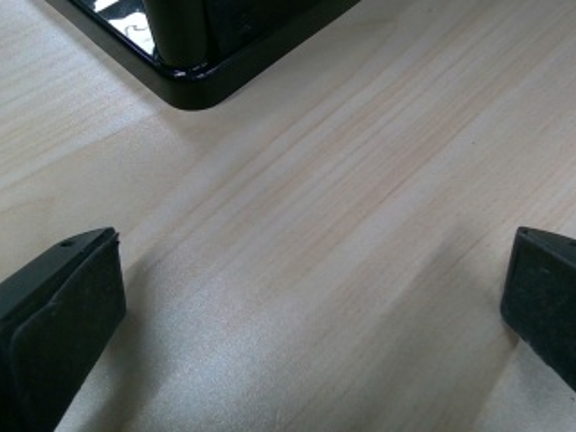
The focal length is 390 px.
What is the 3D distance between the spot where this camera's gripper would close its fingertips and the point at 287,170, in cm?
2.2

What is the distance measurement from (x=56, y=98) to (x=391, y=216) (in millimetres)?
111

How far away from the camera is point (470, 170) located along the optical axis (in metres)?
0.118

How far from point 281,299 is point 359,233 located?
2.8 centimetres

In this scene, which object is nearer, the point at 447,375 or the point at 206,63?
the point at 447,375

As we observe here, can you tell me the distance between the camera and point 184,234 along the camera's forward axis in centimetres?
10.4

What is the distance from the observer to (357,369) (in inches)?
3.61

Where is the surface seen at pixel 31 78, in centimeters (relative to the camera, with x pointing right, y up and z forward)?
(-8.6, 4.6, 12.7)

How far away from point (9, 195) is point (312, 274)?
8.8 centimetres

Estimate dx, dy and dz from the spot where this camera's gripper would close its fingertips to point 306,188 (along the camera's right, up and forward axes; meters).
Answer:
(0.000, 0.016, -0.001)

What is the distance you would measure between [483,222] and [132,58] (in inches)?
4.57

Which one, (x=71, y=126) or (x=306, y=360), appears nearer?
(x=306, y=360)

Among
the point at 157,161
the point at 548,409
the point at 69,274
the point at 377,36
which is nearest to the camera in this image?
the point at 69,274

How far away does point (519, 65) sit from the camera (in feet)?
0.452

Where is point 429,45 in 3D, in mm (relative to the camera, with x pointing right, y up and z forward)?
(50, 61, 141)

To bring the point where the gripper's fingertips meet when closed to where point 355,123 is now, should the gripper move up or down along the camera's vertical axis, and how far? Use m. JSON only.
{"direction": "up", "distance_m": 0.037}

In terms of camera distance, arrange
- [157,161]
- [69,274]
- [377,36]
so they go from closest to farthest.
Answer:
[69,274], [157,161], [377,36]

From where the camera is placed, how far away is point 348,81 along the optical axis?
0.431 ft

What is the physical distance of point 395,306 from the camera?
9.9cm

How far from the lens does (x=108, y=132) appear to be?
11.8 cm

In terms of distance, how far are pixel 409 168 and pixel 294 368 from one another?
66mm

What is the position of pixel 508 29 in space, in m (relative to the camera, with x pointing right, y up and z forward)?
(0.081, 0.069, 0.146)

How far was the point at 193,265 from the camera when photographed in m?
0.101

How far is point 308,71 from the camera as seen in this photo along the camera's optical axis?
0.436 feet

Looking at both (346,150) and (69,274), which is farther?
(346,150)

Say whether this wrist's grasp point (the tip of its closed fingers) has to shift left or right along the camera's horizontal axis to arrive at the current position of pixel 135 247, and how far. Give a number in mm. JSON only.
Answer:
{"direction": "left", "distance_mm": 46}

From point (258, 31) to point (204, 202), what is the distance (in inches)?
2.32
